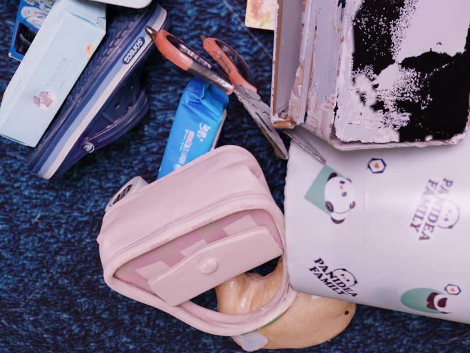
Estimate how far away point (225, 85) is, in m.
0.558
